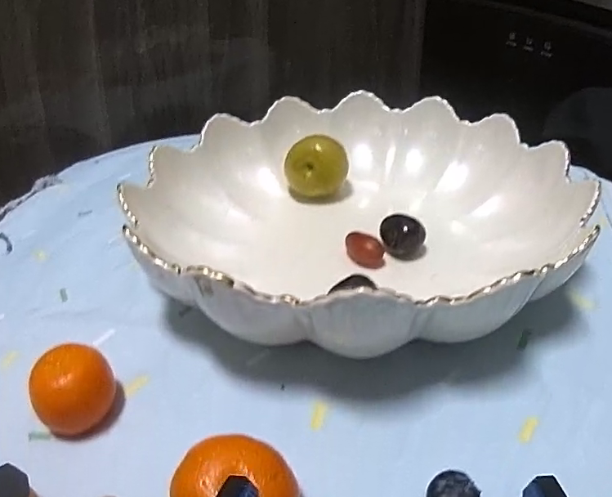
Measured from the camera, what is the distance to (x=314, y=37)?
2.188 ft

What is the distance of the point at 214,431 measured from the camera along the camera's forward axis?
0.707 feet

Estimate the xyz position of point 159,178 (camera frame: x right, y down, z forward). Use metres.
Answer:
(-0.099, -0.049, 0.329)

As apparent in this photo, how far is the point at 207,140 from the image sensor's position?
37.7 cm

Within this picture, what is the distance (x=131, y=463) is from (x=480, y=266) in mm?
229

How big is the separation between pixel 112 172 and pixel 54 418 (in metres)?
0.331

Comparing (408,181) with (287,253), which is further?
(408,181)

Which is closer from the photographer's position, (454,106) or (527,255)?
(527,255)

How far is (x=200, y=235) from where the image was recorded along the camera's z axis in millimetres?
333

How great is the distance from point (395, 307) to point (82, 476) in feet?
0.519

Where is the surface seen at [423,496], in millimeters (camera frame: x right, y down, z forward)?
(45, 98, 178)

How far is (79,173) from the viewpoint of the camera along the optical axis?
488mm

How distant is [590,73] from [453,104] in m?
0.236

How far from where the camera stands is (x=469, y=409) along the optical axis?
0.214 m

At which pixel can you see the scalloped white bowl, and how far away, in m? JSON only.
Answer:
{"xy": [359, 324], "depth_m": 0.192}

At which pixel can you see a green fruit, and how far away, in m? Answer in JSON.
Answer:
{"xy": [314, 164], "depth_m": 0.366}

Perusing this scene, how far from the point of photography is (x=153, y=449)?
0.683 feet

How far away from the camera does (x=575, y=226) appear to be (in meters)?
0.252

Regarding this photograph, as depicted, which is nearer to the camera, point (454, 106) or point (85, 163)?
point (85, 163)
